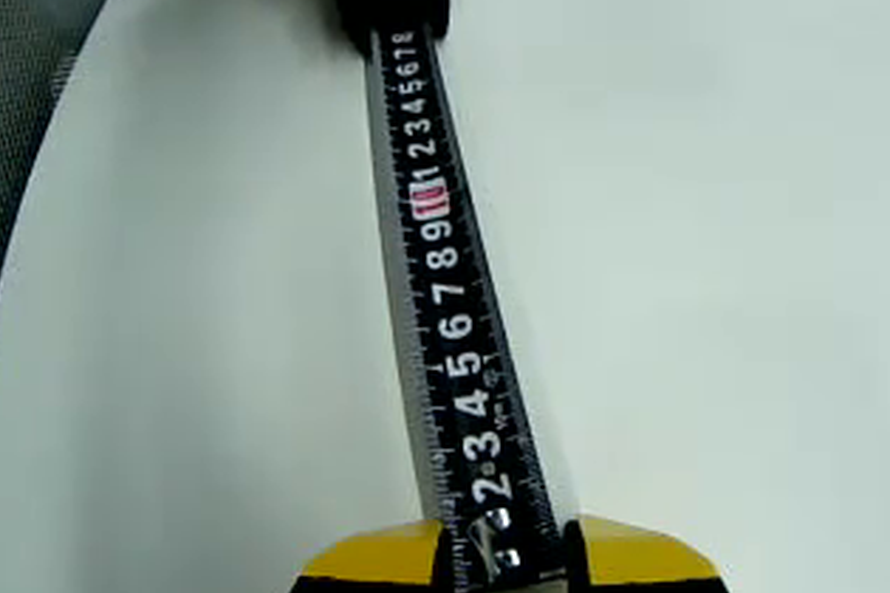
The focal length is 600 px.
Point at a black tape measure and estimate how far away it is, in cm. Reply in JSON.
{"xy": [461, 393], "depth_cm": 13.4}
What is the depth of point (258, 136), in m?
0.203
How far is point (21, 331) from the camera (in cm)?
16.0
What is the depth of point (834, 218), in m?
0.175
